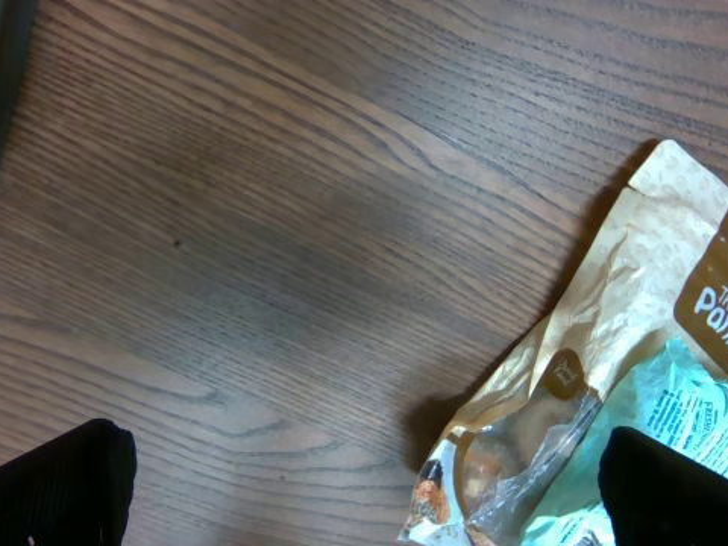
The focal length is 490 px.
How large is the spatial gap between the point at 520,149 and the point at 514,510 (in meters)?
0.164

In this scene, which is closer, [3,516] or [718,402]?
[3,516]

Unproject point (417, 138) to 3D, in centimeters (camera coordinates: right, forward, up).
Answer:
(2.4, 22.1, 6.0)

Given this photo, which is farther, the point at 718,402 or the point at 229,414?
the point at 229,414

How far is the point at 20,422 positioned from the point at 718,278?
0.348 meters

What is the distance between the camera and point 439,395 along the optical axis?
10.08 inches

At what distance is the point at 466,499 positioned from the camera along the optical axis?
230mm

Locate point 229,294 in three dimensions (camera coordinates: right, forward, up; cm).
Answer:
(-6.5, 23.9, -1.1)

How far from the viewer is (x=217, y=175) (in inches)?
8.80

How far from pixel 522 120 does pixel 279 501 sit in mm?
234

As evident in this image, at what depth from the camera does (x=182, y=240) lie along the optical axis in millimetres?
232

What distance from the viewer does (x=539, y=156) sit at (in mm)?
224

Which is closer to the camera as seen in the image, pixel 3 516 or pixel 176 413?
pixel 3 516

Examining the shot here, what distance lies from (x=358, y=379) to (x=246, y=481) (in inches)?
3.44

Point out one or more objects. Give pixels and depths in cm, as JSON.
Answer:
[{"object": "pouch", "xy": [634, 349], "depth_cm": 20.6}]

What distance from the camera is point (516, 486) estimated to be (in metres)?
0.222

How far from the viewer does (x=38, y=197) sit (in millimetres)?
225

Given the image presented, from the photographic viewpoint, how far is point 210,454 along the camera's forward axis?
26.4cm
